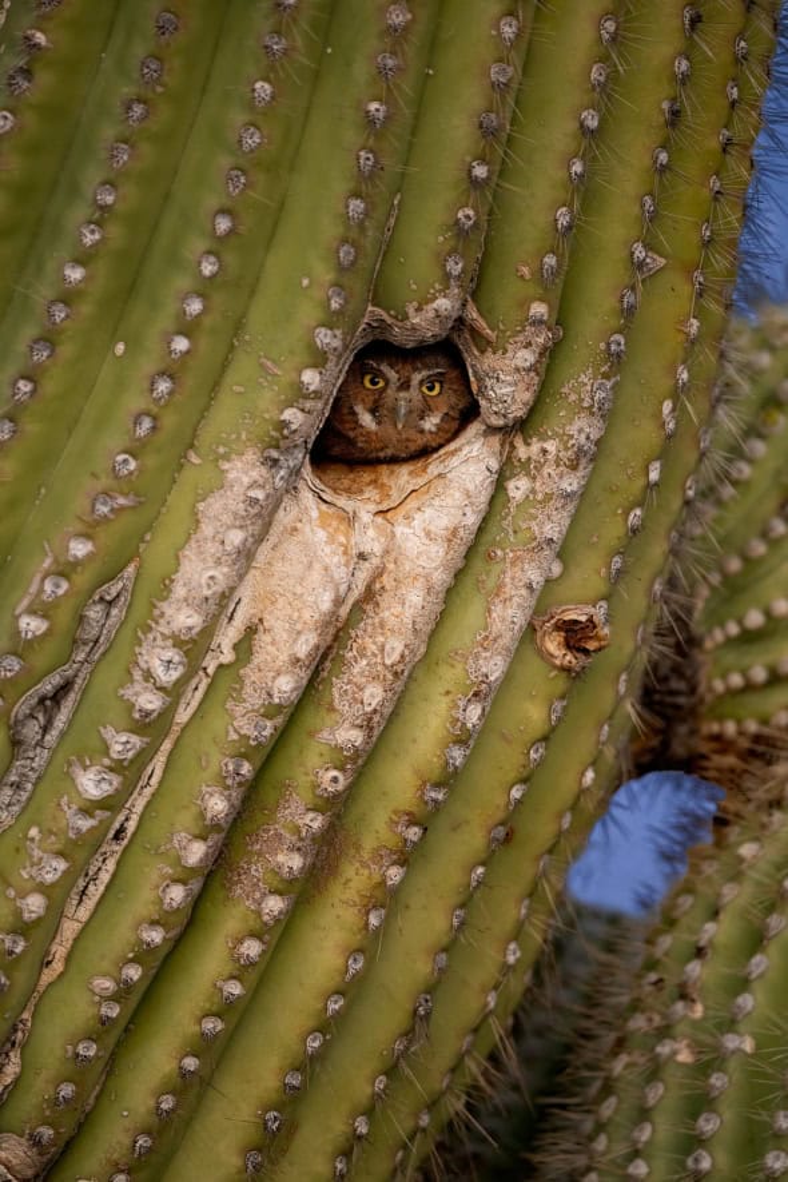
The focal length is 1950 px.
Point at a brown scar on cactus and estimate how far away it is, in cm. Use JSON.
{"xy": [570, 635], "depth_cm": 87.7}
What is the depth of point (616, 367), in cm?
86.5
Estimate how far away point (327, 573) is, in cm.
81.7
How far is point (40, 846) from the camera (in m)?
0.79
